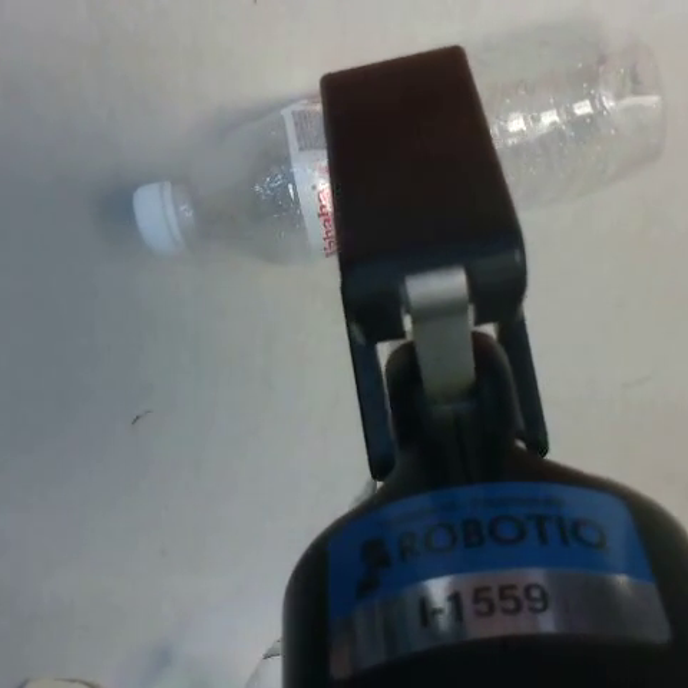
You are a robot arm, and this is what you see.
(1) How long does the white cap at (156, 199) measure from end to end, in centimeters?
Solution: 3.1 centimeters, roughly.
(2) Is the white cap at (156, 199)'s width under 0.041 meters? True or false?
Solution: True
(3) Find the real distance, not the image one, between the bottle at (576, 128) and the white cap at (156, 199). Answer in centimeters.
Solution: About 17.9 centimeters.
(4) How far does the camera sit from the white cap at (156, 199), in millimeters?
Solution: Somewhere near 382 millimeters.
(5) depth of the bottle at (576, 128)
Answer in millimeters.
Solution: That's 355 millimeters.
